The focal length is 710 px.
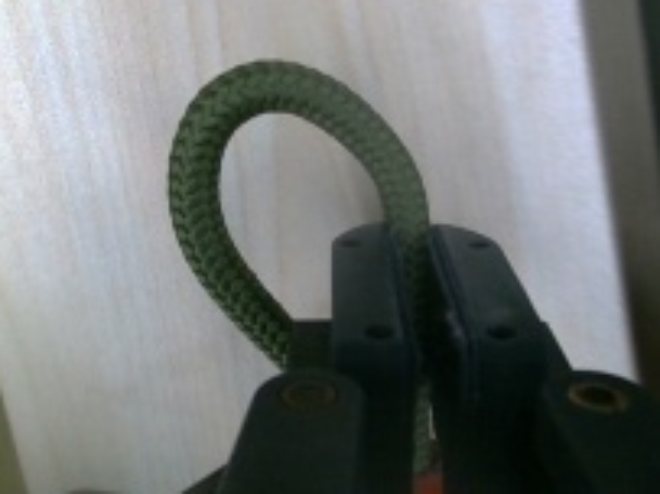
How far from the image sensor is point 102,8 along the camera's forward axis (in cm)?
13.1

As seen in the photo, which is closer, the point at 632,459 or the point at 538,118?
the point at 632,459

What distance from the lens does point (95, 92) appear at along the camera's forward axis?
0.440 feet

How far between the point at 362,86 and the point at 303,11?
17mm

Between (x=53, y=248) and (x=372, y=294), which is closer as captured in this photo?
(x=372, y=294)

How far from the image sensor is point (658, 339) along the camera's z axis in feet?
0.422

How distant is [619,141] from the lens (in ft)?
0.405

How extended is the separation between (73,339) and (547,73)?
0.105 m

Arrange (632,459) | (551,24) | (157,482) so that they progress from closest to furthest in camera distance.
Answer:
(632,459), (551,24), (157,482)

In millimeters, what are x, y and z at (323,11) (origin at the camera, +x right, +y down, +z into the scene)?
(-1, -42, 126)

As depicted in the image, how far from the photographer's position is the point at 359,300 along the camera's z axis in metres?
0.085

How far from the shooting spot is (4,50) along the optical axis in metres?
0.135

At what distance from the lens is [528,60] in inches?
4.85

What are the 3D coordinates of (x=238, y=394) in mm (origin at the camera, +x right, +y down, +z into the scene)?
(-18, 29, 142)

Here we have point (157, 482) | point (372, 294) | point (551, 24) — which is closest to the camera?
point (372, 294)

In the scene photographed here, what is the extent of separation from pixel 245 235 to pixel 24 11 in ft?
0.194

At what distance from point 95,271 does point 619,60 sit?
10.5 cm

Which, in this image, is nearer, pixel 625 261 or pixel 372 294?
pixel 372 294

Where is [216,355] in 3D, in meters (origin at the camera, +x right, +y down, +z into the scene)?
(-0.022, 0.022, 0.141)

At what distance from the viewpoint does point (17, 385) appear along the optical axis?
0.147 m

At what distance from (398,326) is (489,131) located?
0.060 meters

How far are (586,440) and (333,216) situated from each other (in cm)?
7.7

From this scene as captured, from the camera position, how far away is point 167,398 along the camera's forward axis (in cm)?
14.4
